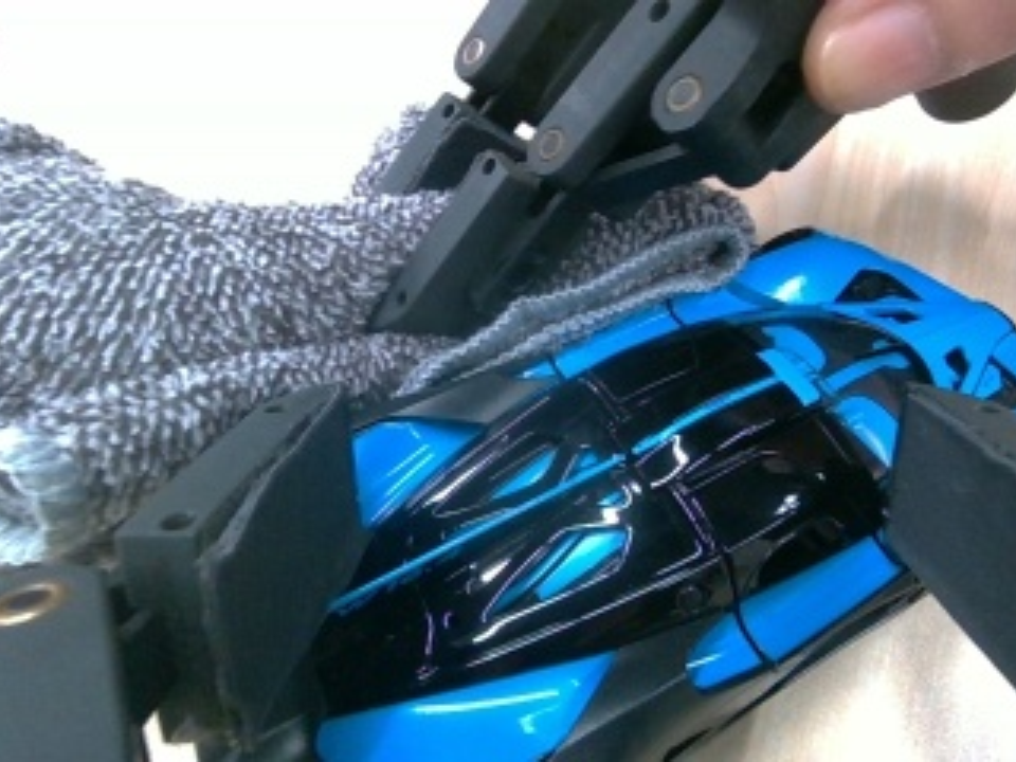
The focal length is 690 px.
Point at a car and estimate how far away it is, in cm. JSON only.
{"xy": [627, 560], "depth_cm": 9.2}
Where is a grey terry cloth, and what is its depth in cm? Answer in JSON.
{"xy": [109, 309], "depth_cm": 9.7}
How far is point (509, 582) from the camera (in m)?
0.090
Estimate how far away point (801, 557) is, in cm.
9.7
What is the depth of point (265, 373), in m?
0.105
